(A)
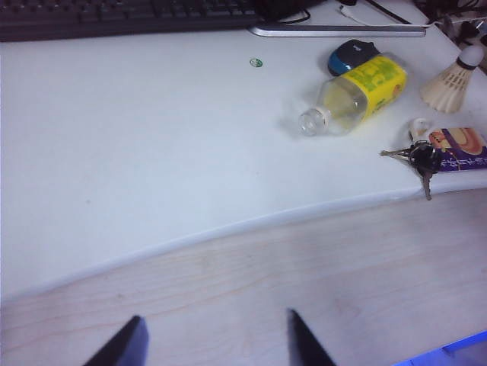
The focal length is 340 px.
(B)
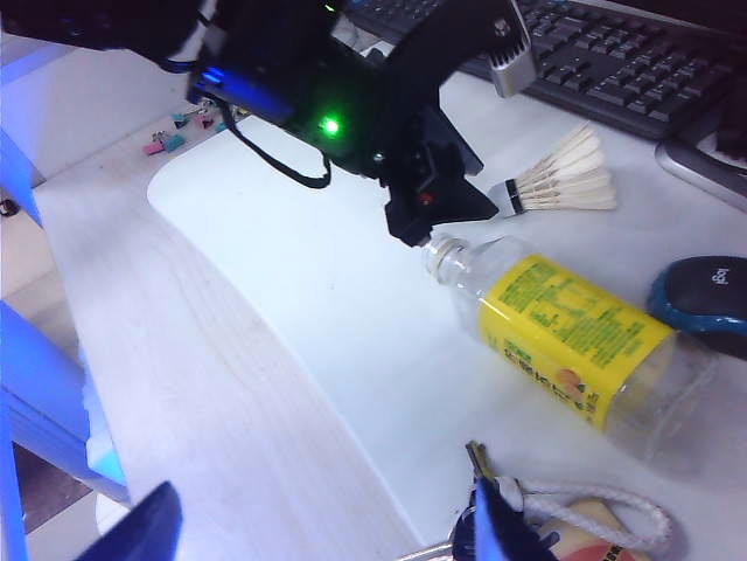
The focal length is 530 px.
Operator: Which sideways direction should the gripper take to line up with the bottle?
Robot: Right.
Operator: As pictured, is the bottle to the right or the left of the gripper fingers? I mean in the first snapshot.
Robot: Right.
